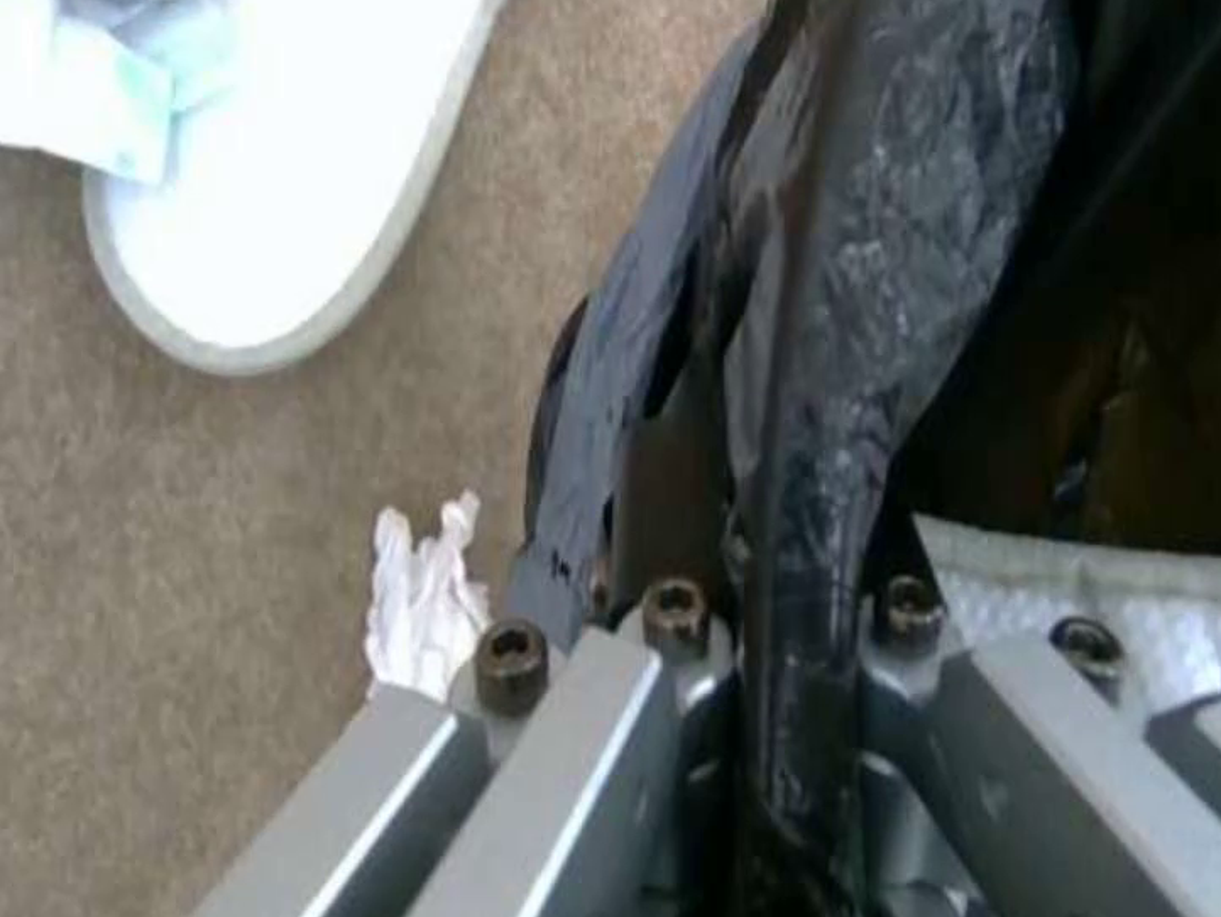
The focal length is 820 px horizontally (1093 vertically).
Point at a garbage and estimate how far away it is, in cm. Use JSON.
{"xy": [428, 609], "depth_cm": 35.0}
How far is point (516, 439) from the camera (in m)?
0.42
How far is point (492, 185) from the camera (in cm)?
41.7
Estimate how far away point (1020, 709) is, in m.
0.07
